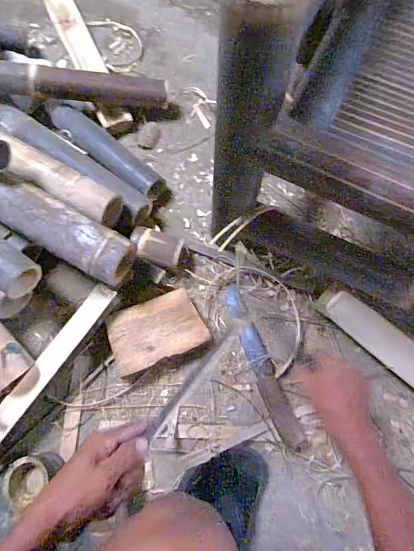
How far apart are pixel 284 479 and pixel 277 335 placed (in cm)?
24.1

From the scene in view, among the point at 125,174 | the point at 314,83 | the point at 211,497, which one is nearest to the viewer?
the point at 211,497

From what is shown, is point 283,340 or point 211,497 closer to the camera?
point 211,497

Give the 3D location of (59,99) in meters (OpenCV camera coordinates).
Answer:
(-0.308, -0.369, 0.771)

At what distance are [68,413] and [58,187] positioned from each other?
1.293ft

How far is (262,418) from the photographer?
644mm

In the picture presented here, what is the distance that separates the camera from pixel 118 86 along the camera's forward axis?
78.5 cm

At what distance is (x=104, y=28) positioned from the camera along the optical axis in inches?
35.17

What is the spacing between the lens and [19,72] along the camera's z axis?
28.93 inches

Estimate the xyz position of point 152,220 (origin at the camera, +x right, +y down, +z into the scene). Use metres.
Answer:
(-0.111, -0.112, 0.752)

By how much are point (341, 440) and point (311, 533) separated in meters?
0.151

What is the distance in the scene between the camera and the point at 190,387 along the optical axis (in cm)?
66.5

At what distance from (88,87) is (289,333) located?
653 mm

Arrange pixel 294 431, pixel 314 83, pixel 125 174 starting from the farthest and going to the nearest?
pixel 314 83
pixel 125 174
pixel 294 431

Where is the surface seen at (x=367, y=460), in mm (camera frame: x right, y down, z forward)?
(276, 318, 634)

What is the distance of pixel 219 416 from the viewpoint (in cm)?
64.9

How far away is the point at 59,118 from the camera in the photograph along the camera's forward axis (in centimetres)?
78.0

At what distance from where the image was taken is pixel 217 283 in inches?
28.30

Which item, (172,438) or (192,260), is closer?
(172,438)

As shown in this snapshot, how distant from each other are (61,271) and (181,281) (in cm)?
23.7

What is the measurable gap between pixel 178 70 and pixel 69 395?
0.768m

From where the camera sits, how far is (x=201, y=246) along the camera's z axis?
0.747 m

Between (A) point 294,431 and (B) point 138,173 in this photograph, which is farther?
(B) point 138,173
